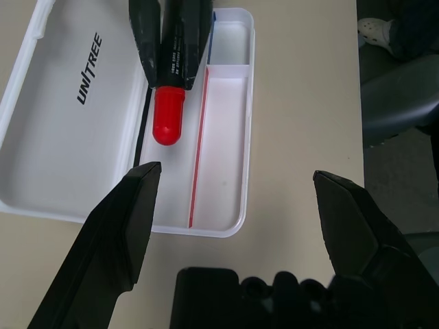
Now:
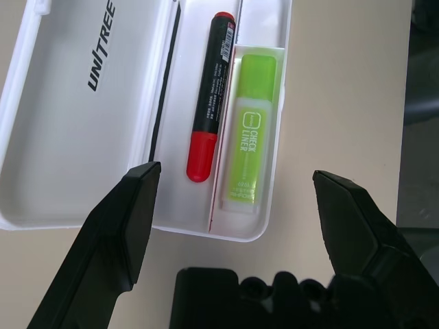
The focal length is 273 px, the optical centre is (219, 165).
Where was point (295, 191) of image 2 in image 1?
[268, 188]
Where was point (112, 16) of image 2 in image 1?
[99, 45]
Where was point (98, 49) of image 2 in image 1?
[86, 71]
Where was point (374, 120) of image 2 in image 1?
[334, 121]
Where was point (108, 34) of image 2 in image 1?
[95, 60]
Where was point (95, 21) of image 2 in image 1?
[83, 49]
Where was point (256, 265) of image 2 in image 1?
[235, 258]
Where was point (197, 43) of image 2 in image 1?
hidden
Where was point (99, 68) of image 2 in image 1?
[87, 86]
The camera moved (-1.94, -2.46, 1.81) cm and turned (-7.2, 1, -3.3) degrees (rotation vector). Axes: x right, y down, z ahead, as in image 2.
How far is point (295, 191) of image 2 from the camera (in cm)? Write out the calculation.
Same point in image 1: (268, 188)
Lens distortion: small
Corrected for the turn = (268, 188) rotated by (7.2, -1, 3.3) degrees = (263, 156)
Shift in y = 156 - 191 = -35 px
Pixels from centre = 156 - 165 = -9 px
Depth = (focal length × move down - pixels from centre × move ahead) / shift = (273 × (-2.46) - (-9) × 1.81) / (-35) = (-671.58 - (-16.29)) / (-35) = -655.29 / (-35) = 18.7 cm
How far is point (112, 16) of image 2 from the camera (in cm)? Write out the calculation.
Same point in image 1: (99, 45)
Lens distortion: small
Corrected for the turn = (99, 45) rotated by (7.2, -1, 3.3) degrees = (93, -7)
Shift in y = -7 - 16 = -23 px
Pixels from centre = -7 - 165 = -172 px
Depth = (focal length × move down - pixels from centre × move ahead) / shift = (273 × (-2.46) - (-172) × 1.81) / (-23) = (-671.58 - (-311.32)) / (-23) = -360.26 / (-23) = 15.7 cm
